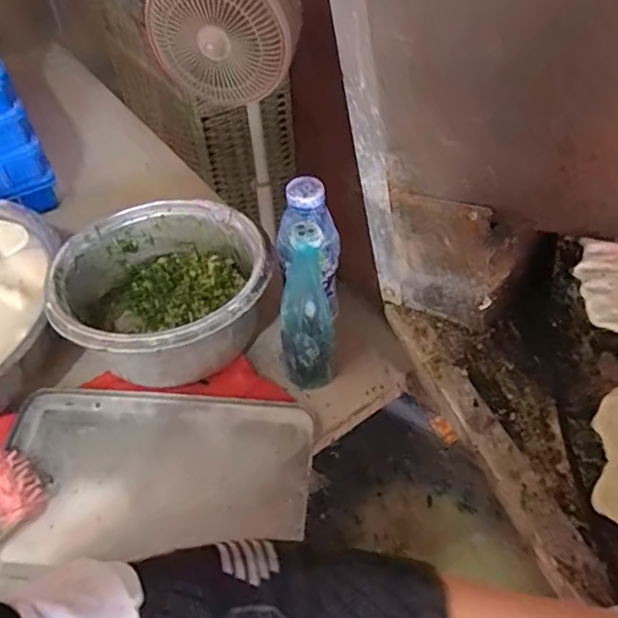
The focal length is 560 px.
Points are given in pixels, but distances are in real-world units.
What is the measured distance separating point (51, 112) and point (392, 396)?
36.46 inches

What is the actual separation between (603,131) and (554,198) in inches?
2.44

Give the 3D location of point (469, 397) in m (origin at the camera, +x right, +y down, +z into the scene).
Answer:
(0.159, 0.087, 0.555)

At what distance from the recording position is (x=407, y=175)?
1.539 feet

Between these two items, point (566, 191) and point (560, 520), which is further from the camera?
point (560, 520)

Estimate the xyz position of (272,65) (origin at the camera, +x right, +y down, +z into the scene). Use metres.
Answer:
(-0.063, -0.422, 0.964)

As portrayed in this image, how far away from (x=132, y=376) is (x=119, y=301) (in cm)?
16.0

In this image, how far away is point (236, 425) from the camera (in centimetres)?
63.1

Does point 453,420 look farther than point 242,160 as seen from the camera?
No

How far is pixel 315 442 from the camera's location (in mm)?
626

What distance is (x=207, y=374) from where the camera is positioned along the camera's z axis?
2.170 feet

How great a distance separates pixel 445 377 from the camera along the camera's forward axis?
1.880 feet

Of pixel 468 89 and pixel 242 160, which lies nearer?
pixel 468 89

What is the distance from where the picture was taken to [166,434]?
626 mm

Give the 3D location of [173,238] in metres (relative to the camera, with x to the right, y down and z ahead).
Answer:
(-0.184, -0.096, 0.759)

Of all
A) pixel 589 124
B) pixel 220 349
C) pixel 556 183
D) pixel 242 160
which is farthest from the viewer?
pixel 242 160

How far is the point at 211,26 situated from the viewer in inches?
35.67

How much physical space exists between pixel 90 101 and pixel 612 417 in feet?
3.669

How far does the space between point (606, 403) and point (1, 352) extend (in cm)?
59.1

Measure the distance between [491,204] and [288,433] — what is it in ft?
1.087

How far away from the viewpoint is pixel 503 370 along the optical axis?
0.560m

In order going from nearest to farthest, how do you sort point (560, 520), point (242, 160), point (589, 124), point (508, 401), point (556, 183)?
point (589, 124) < point (556, 183) < point (560, 520) < point (508, 401) < point (242, 160)

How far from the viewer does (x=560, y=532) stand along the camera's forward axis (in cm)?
46.9
